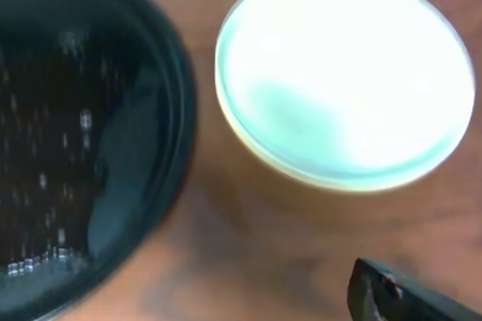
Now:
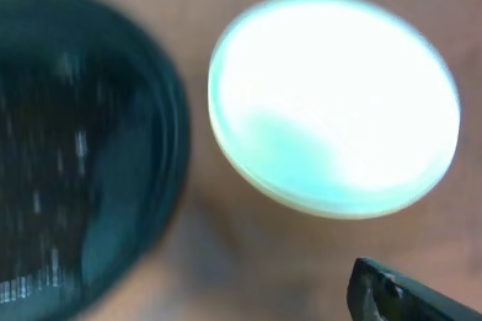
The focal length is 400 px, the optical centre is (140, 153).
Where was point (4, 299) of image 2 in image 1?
[12, 273]
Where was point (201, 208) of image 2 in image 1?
[207, 183]
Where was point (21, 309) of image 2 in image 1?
[29, 282]
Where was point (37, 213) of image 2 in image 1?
[43, 188]
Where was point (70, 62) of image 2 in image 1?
[73, 33]
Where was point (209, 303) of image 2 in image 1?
[215, 276]
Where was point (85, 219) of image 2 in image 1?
[91, 194]
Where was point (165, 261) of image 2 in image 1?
[171, 234]
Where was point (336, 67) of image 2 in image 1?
[347, 37]
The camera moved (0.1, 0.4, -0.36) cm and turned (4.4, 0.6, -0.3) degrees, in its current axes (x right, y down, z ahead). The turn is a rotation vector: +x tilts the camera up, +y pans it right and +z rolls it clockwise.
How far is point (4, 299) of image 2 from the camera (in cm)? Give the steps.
Match in image 1: (12, 273)
Lens distortion: small
Corrected for the turn = (12, 273) rotated by (-4.4, -0.6, 0.3) degrees = (3, 307)
Shift in y = 307 - 299 = 8 px, too small to triangulate
Estimated depth ≈ 27.7 cm
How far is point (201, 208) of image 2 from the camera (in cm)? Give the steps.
Match in image 1: (207, 183)
Lens distortion: small
Corrected for the turn = (207, 183) rotated by (-4.4, -0.6, 0.3) degrees = (203, 214)
Shift in y = 214 - 208 = 6 px, too small to triangulate
Estimated depth ≈ 30.1 cm
